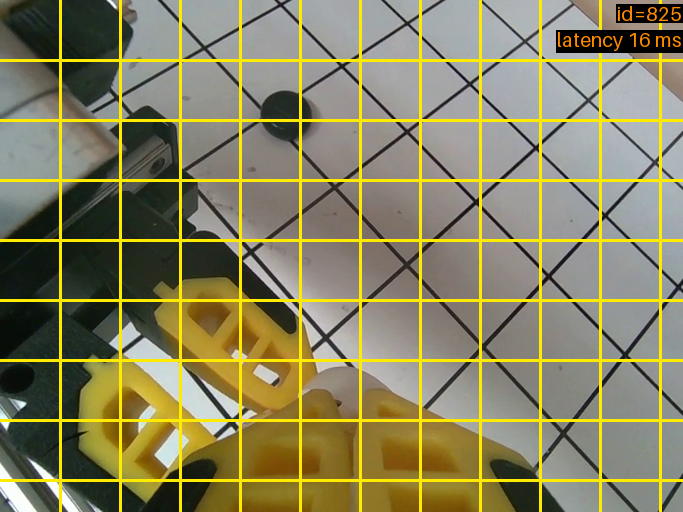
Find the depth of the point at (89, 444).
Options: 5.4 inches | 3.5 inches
3.5 inches

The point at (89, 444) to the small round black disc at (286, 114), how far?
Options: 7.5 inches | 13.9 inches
13.9 inches

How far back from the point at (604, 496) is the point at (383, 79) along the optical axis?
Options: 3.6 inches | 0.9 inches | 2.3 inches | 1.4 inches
3.6 inches

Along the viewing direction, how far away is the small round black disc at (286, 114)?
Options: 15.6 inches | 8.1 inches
15.6 inches

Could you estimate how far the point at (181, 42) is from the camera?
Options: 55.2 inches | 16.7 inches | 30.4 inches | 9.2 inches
16.7 inches

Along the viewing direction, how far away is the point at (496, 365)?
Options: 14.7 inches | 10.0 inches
14.7 inches

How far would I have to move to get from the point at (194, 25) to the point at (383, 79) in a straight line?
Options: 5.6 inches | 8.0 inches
8.0 inches

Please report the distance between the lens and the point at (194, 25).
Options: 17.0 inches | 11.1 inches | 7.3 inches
17.0 inches

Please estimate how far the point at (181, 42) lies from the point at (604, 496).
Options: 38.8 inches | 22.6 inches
22.6 inches

